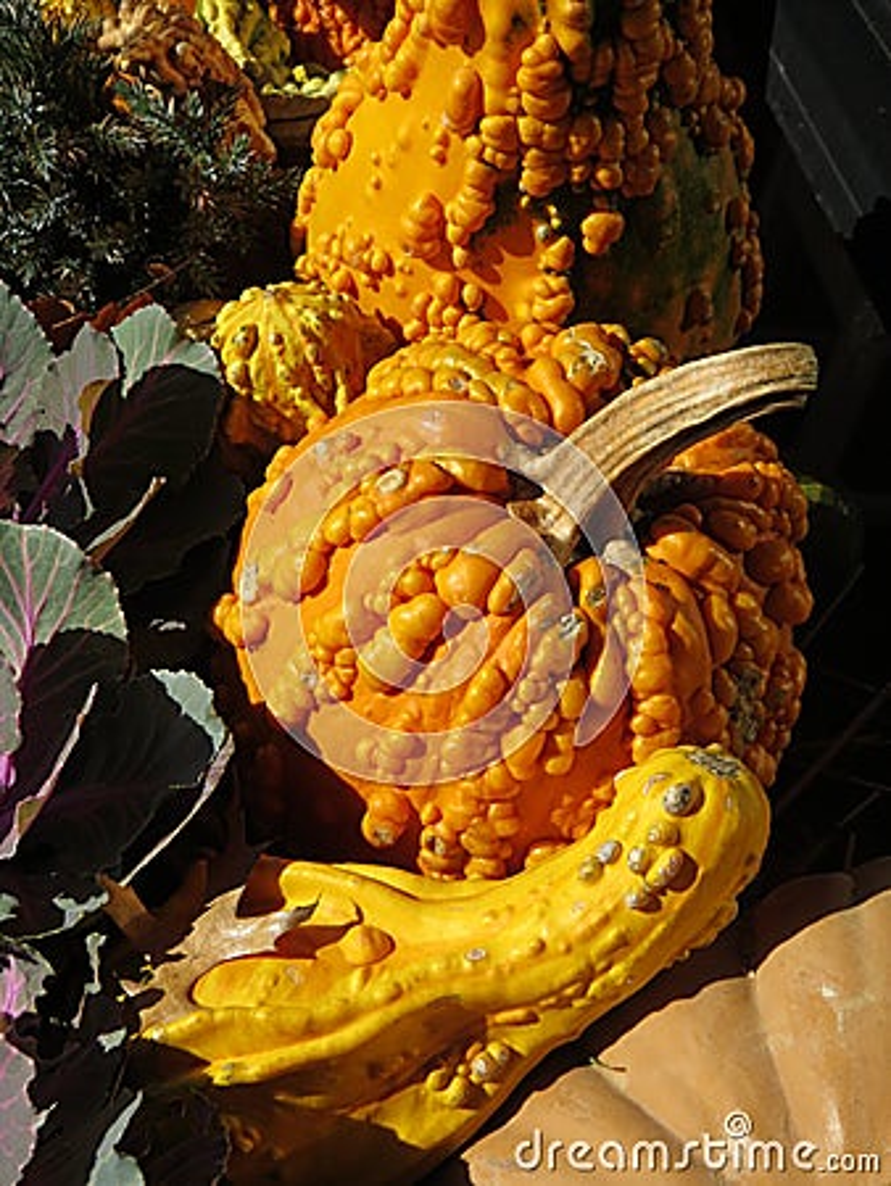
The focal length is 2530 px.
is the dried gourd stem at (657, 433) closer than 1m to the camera Yes.
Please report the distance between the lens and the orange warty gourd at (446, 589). Roughly 0.806m.
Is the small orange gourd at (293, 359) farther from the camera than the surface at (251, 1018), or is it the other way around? The small orange gourd at (293, 359).
